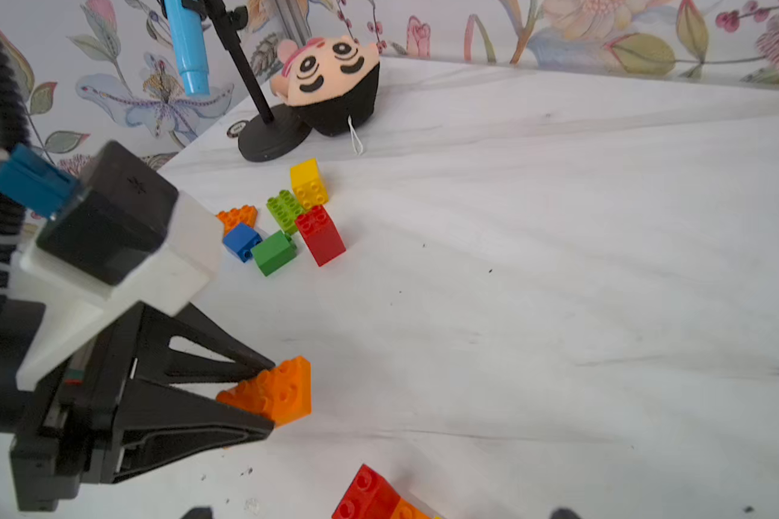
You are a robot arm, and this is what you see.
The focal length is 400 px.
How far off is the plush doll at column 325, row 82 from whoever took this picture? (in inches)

18.4 in

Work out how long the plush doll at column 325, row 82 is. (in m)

0.137 m

